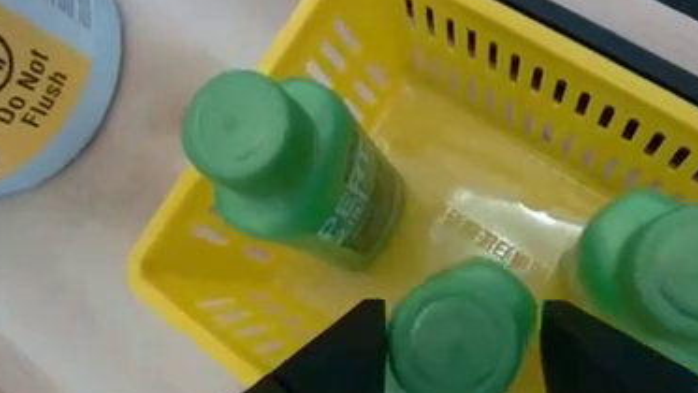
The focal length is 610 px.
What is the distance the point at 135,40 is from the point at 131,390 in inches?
5.28

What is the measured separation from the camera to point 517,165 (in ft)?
0.642

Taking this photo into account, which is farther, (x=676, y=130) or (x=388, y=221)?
(x=388, y=221)

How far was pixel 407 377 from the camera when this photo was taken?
93mm

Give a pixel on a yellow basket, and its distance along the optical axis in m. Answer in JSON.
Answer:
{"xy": [367, 10], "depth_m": 0.180}

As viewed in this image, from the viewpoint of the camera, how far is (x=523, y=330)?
9.8 centimetres

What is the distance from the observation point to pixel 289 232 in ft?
0.441

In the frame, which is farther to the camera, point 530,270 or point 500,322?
point 530,270

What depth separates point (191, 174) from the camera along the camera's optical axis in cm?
16.6

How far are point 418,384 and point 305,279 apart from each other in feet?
0.380

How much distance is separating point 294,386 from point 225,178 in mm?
53

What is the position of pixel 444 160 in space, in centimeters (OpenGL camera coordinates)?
(3.2, 1.2, -20.3)

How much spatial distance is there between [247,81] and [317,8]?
6.0cm

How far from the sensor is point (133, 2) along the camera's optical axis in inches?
10.03

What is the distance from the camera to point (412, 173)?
205 mm

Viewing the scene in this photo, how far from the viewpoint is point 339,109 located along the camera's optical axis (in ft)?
0.435

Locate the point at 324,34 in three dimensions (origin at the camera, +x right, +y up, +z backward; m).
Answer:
(-0.006, 0.045, -0.174)

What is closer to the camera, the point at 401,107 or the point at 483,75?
the point at 483,75
